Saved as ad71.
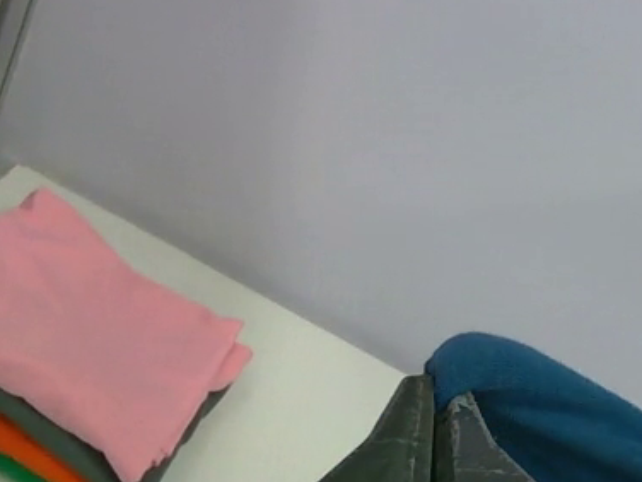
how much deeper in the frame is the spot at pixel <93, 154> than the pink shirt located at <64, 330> 23.8 cm.
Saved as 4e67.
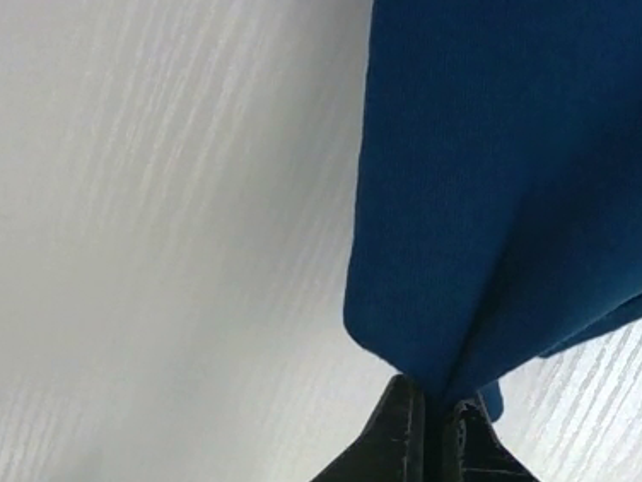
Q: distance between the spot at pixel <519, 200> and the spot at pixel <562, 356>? 5.4 cm.
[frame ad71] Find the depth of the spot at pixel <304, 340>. 85.8 cm.
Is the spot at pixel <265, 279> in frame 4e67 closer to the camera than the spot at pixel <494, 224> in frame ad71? Yes.
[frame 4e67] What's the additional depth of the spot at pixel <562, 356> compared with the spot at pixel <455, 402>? 8.0 cm.
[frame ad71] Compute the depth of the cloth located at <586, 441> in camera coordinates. 15.5 cm.
